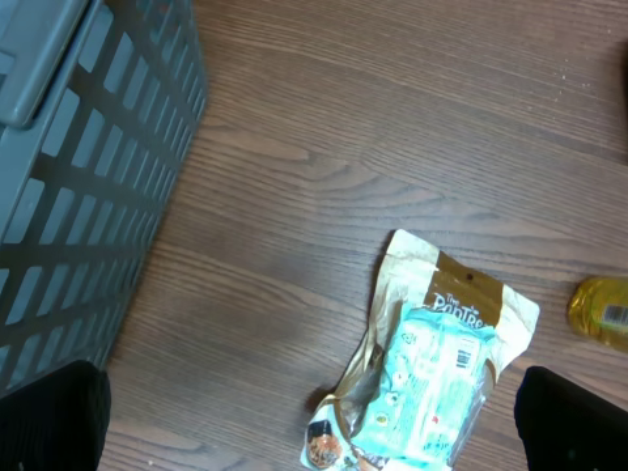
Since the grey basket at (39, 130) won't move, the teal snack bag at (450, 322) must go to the left in the image to meet it.
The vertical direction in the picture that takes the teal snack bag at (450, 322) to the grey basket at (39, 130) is up.
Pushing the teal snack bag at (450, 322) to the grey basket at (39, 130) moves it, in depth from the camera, closer
